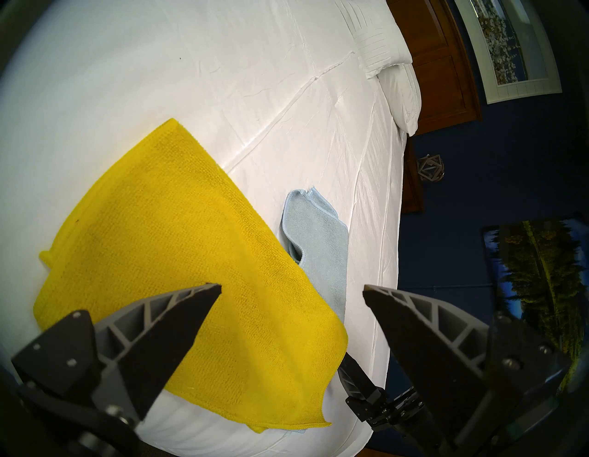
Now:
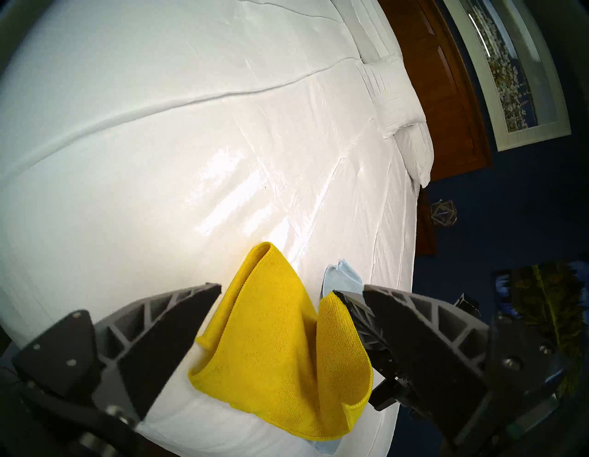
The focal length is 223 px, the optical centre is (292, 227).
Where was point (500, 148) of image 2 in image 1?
[489, 101]
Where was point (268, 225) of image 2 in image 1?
[184, 106]
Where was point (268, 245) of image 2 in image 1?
[171, 123]
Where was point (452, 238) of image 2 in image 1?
[439, 194]
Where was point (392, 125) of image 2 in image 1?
[375, 64]
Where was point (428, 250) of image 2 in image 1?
[414, 206]
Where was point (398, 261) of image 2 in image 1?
[383, 208]
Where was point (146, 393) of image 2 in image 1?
on the gripper
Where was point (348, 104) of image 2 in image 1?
[322, 28]
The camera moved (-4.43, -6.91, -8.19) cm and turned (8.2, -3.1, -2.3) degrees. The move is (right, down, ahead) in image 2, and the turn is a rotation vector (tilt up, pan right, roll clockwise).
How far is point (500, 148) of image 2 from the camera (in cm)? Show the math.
Same point in image 1: (489, 101)
Lens distortion: too large to triangulate
Depth ~ 147.4 cm
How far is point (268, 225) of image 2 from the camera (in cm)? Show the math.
Same point in image 1: (184, 106)
Lens distortion: too large to triangulate
Depth ~ 25.7 cm
